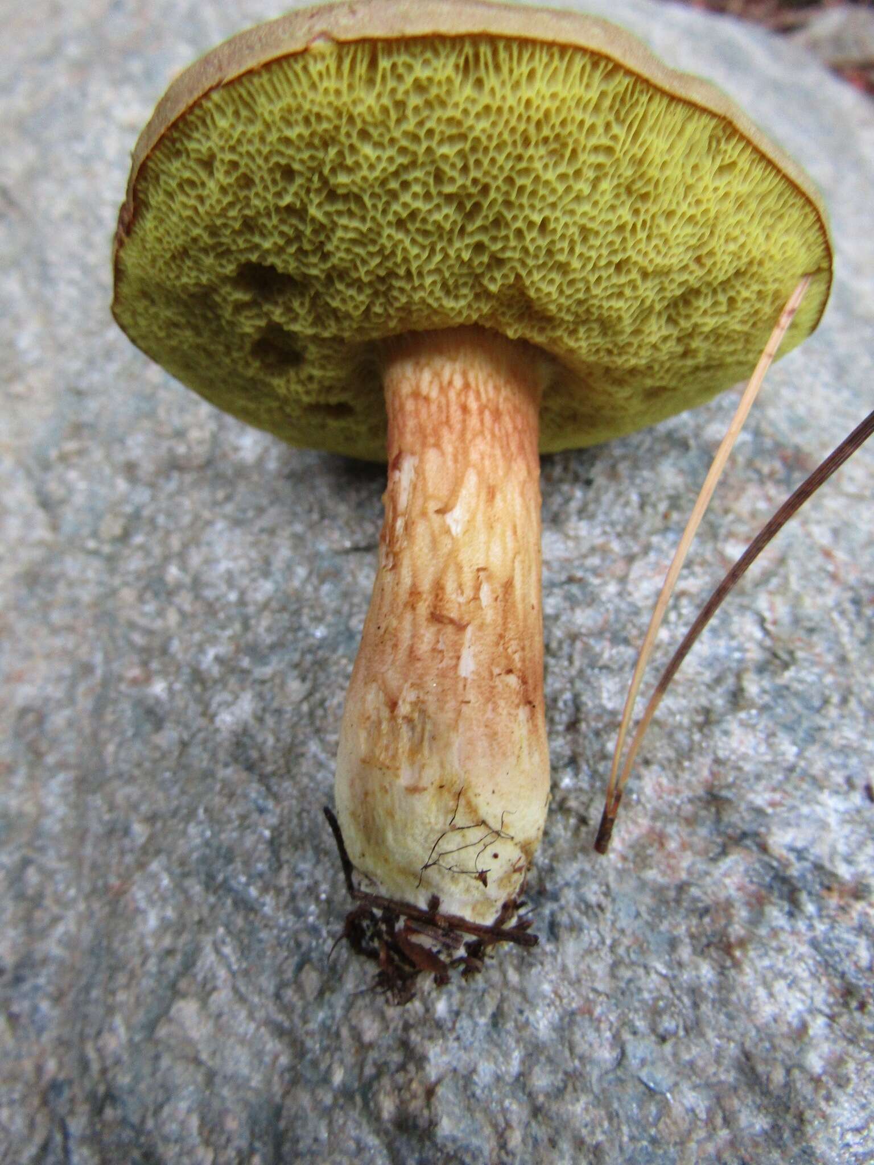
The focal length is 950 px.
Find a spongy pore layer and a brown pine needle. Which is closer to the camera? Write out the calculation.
Spongy pore layer: at (458, 233), depth ≈ 10.6 cm
Brown pine needle: at (684, 550), depth ≈ 12.6 cm
Depths: 10.6 < 12.6
Answer: spongy pore layer
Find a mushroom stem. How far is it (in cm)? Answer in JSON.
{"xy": [452, 635], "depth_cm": 11.6}
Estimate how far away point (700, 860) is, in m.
0.128
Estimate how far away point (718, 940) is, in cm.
12.3
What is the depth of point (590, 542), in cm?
15.8
